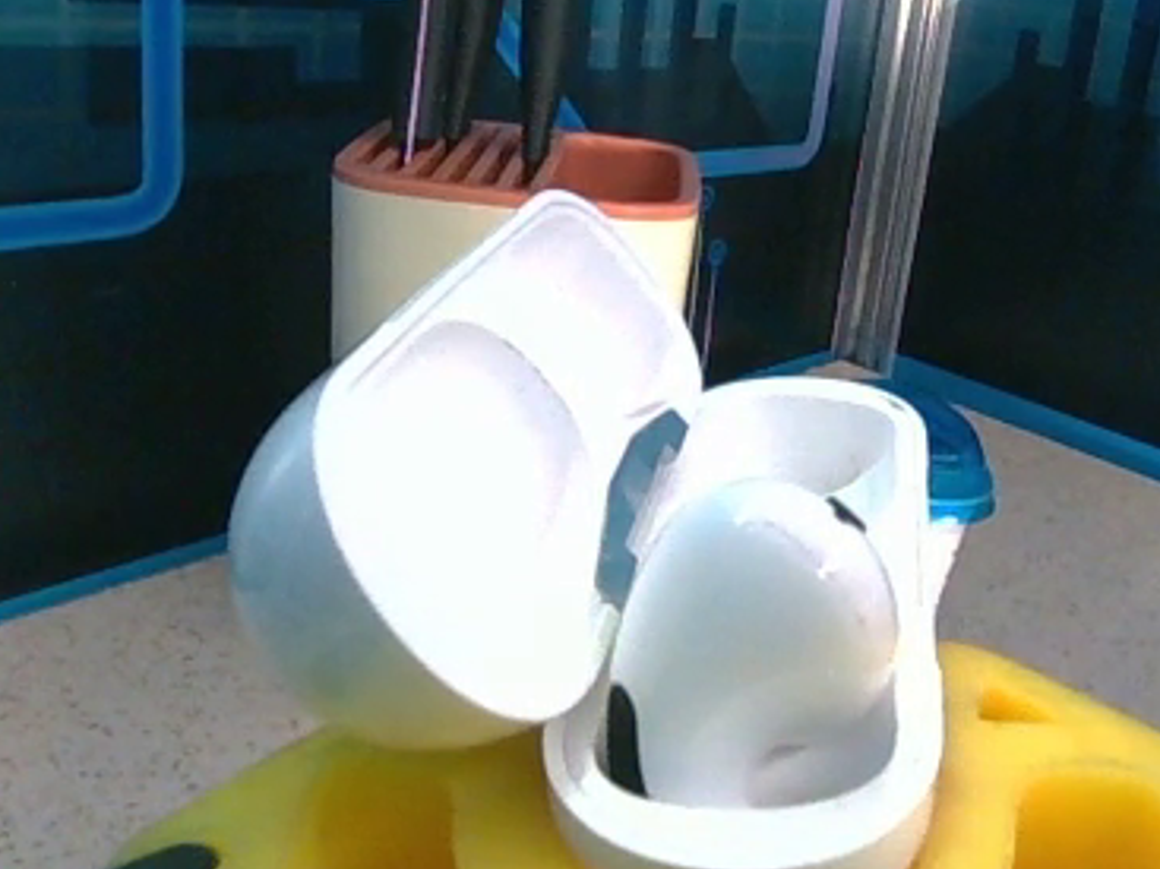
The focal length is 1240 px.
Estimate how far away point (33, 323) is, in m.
0.503
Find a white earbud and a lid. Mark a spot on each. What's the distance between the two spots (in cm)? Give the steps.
White earbud: at (753, 655), depth ≈ 6.8 cm
Lid: at (959, 466), depth ≈ 49.1 cm
Offset in the image plane ≈ 10.4 cm
Depth offset = 49.1 − 6.8 = 42.3 cm
Straight-line distance = √(offset in the image plane² + depth offset²) = √(10.4² + 42.3²) = 43.6 cm
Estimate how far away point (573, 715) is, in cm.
6.8
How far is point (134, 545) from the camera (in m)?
0.564
